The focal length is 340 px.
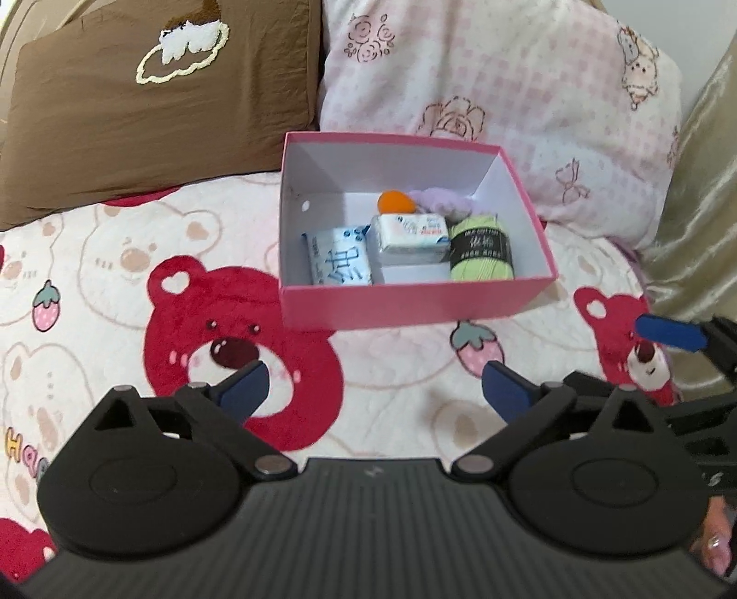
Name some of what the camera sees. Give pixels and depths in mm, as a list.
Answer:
- bedspread (392, 369): 365 mm

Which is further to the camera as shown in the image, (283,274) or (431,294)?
(431,294)

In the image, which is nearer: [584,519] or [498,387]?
[584,519]

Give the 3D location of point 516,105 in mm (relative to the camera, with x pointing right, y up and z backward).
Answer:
(209, 257, -418)

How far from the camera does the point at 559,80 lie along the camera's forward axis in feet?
1.234

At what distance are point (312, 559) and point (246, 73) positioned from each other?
1.560 ft

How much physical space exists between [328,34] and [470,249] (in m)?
0.367

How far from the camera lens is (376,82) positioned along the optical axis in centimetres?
40.6

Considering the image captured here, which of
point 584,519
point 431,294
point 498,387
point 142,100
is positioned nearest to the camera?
point 584,519

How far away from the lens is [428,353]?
38.0 centimetres

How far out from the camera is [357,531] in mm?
44

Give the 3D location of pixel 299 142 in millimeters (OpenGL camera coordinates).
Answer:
(-86, 168, -378)

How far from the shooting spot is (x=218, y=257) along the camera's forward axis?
0.396 m

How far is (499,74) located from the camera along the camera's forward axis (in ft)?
1.274

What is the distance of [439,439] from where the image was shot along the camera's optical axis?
12.93 inches

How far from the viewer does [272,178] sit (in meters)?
0.465

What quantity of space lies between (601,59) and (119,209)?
753 mm

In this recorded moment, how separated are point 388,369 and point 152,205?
0.393 m
